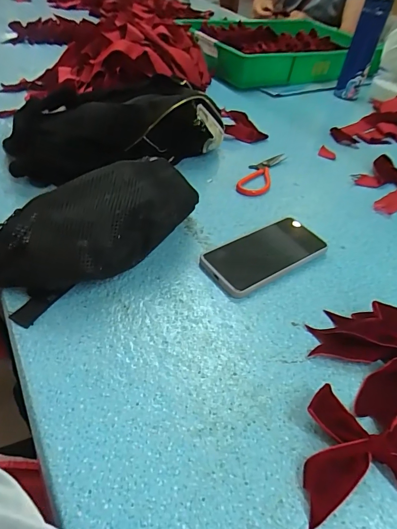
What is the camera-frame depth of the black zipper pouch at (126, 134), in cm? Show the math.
Edge pixels: (2, 148), (220, 109)
Actual span across the line of sight: about 35.3 cm
Span in the image = sqrt((220 - 2)^2 + (148 - 109)^2) = 221 px
Focal length: about 370 px
Depth = focal length * actual span / span in the image = 370 * 35.3 / 221 = 59.1 cm
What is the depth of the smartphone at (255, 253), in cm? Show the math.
Edge pixels: (213, 280), (311, 231)
Actual span across the line of sight: about 14.0 cm
Span in the image = sqrt((311 - 213)^2 + (280 - 231)^2) = 110 px
Depth = focal length * actual span / span in the image = 370 * 14.0 / 110 = 47.1 cm
